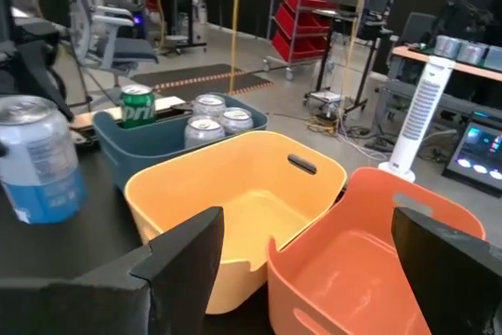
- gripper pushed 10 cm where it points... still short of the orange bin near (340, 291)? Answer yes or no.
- yes
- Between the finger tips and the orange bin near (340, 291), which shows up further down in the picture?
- the orange bin near (340, 291)
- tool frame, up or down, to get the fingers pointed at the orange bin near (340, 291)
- down
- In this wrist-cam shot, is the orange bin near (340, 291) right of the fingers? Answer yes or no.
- yes
